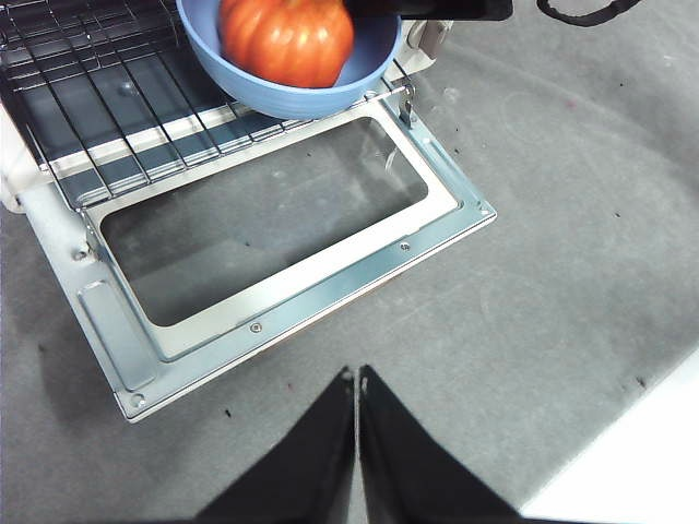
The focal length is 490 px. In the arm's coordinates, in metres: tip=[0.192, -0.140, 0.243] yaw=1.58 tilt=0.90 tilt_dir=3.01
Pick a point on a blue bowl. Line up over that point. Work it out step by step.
Blue bowl: pixel (377, 35)
Spot straight below the gripper: (296, 488)
Offset right in the picture ≈ 0.026 m
Offset up in the picture ≈ 0.258 m
Picture right, in the arm's axes = (cos(yaw), sin(yaw)) = (cos(1.58), sin(1.58)) = (-0.009, 1.000)
Picture up, in the arm's axes = (-sin(yaw), cos(yaw)) = (-1.000, -0.009)
Move = offset right × picture right + offset up × picture up = 0.026 × (-0.009, 1.000) + 0.258 × (-1.000, -0.009) = (-0.258, 0.024) m
Goal = tip + move = (0.192, -0.140) + (-0.258, 0.024) = (-0.066, -0.116) m
Distance to move = √((-0.258)² + 0.024²) = 0.259 m
Lined up to begin with (within 0.02 m)? 0.259 ≥ 0.02, so no
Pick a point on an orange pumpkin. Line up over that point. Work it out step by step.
Orange pumpkin: pixel (292, 43)
Spot straight below the gripper: (296, 488)
Offset right in the picture ≈ -0.027 m
Offset up in the picture ≈ 0.214 m
Picture right, in the arm's axes = (cos(yaw), sin(yaw)) = (cos(1.58), sin(1.58)) = (-0.009, 1.000)
Picture up, in the arm's axes = (-sin(yaw), cos(yaw)) = (-1.000, -0.009)
Move = offset right × picture right + offset up × picture up = -0.027 × (-0.009, 1.000) + 0.214 × (-1.000, -0.009) = (-0.214, -0.029) m
Goal = tip + move = (0.192, -0.140) + (-0.214, -0.029) = (-0.022, -0.169) m
Distance to move = √((-0.214)² + (-0.029)²) = 0.216 m
Lined up to begin with (within 0.02 m)? 0.216 ≥ 0.02, so no
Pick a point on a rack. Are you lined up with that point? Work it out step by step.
Rack: pixel (110, 98)
Spot straight below the gripper: (296, 488)
Offset right in the picture ≈ -0.146 m
Offset up in the picture ≈ 0.232 m
Picture right, in the arm's axes = (cos(yaw), sin(yaw)) = (cos(1.58), sin(1.58)) = (-0.009, 1.000)
Picture up, in the arm's axes = (-sin(yaw), cos(yaw)) = (-1.000, -0.009)
Move = offset right × picture right + offset up × picture up = -0.146 × (-0.009, 1.000) + 0.232 × (-1.000, -0.009) = (-0.231, -0.148) m
Goal = tip + move = (0.192, -0.140) + (-0.231, -0.148) = (-0.039, -0.288) m
Distance to move = √((-0.231)² + (-0.148)²) = 0.274 m
Lined up (within 0.02 m)? 0.274 ≥ 0.02, so no
